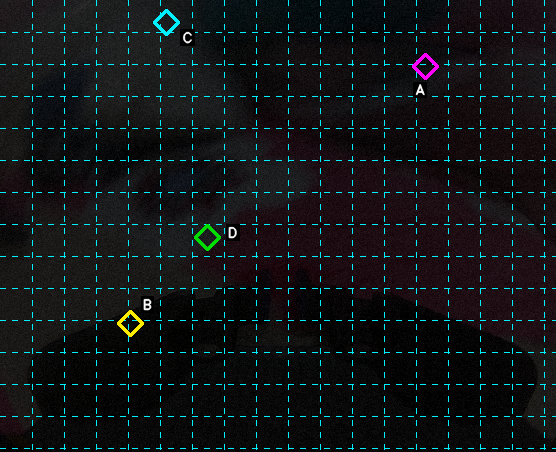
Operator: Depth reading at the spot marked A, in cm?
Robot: approximately 22.5 centimetres
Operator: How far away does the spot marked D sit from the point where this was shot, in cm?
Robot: approximately 21.2 centimetres
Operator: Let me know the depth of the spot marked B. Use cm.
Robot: approximately 6.6 centimetres
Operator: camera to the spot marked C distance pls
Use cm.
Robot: approximately 29.1 centimetres
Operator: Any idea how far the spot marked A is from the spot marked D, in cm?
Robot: approximately 29.4 centimetres
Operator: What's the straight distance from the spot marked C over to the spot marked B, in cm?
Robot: approximately 43.0 centimetres
